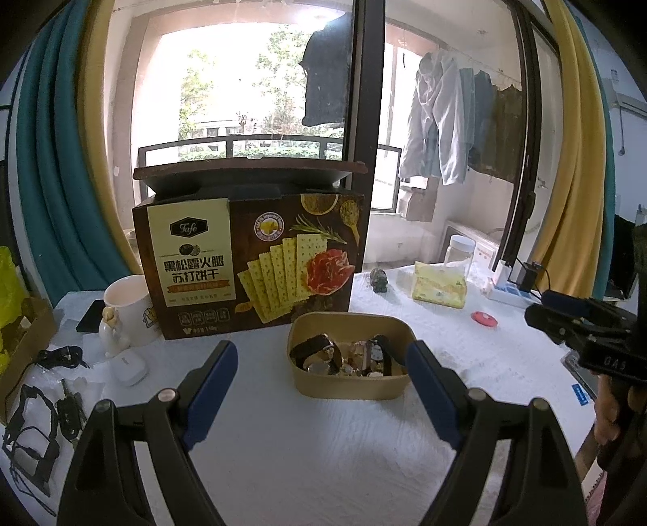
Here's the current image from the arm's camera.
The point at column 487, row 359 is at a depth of 33.2 cm.
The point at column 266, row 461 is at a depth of 20.1 cm.
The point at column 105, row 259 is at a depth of 37.1 cm.
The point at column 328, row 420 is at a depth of 25.5 cm.
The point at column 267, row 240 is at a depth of 32.6 cm.
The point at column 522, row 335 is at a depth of 37.8 cm.
